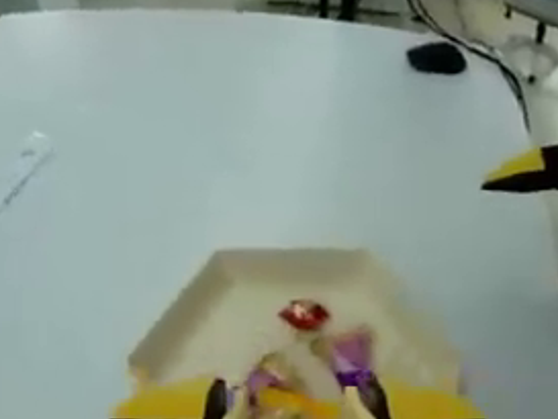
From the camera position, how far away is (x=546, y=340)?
0.295 meters

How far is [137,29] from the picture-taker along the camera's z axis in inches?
29.09

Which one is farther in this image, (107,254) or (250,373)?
(107,254)

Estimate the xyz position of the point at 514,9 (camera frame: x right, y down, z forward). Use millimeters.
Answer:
(1358, -1155, 2042)

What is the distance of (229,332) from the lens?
0.312m

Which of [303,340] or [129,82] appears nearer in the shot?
[303,340]

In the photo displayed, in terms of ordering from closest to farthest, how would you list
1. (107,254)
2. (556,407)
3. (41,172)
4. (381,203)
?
(556,407) → (107,254) → (381,203) → (41,172)

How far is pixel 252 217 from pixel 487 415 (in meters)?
0.264

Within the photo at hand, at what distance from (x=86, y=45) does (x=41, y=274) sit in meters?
0.521

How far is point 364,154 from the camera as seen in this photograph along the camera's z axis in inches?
18.24

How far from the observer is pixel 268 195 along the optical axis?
0.420m

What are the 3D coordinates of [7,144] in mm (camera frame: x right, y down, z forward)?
(-366, -84, 494)

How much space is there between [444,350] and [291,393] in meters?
0.109

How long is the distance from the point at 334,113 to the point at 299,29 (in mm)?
275

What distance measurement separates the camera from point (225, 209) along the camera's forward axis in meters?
0.407

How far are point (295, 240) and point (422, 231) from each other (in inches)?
4.63

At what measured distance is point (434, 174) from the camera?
43.9 cm

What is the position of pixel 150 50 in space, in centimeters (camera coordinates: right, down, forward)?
(-21.8, -26.5, 66.8)

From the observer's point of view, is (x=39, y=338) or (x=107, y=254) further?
(x=107, y=254)

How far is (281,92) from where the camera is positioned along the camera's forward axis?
0.555 metres

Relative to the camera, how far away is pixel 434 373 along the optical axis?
0.895 ft

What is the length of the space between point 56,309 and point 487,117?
544 mm

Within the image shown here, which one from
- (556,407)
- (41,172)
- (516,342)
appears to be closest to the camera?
(556,407)
